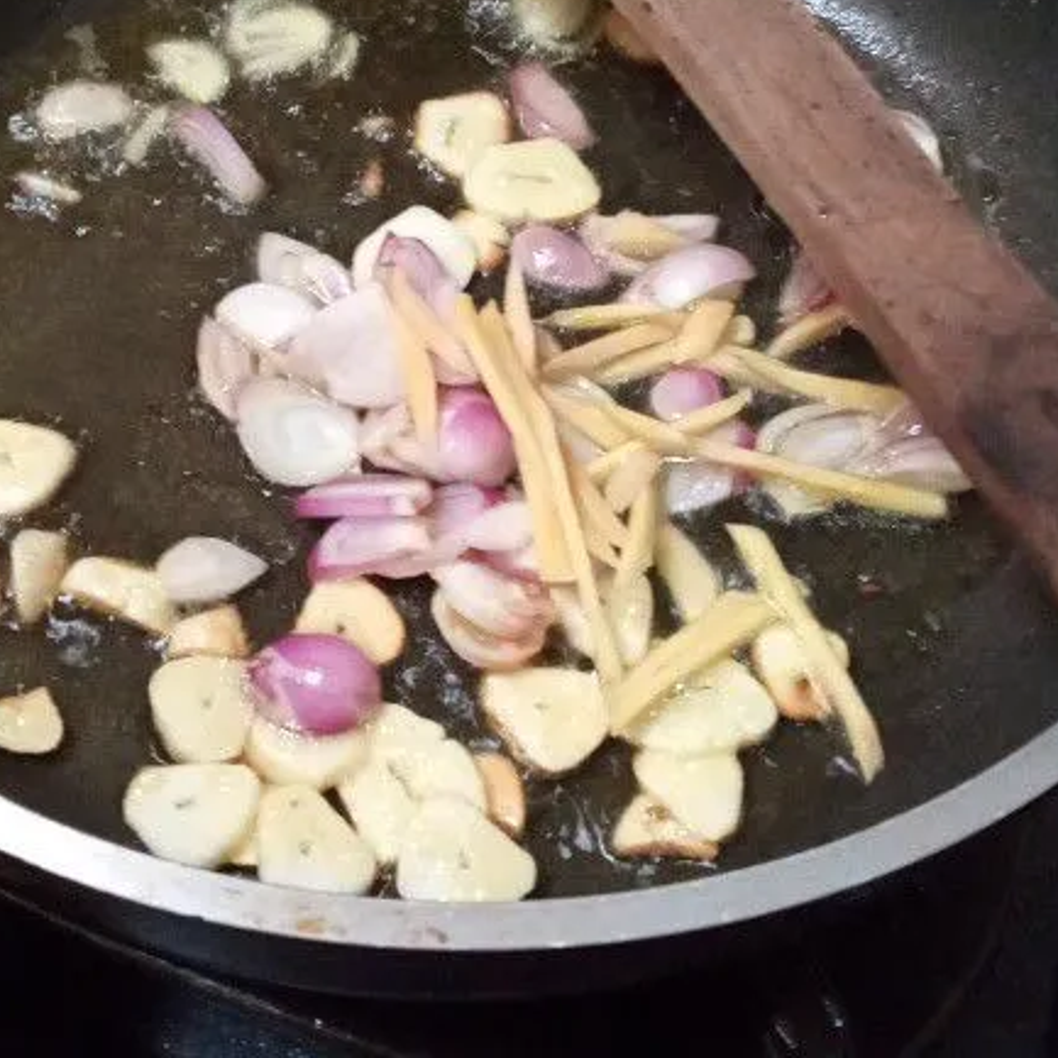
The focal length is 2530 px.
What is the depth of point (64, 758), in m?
0.367
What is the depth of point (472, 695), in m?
0.372
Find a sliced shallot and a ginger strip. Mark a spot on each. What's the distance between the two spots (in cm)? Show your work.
Sliced shallot: pixel (365, 499), depth ≈ 38.0 cm
Ginger strip: pixel (558, 497), depth ≈ 37.2 cm
Offset in the image plane ≈ 2.9 cm
Depth offset = 38.0 − 37.2 = 0.8 cm
Straight-line distance = √(offset in the image plane² + depth offset²) = √(2.9² + 0.8²) = 3.0 cm
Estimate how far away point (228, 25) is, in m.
0.456
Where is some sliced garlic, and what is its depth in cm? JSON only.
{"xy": [406, 775], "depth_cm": 36.1}
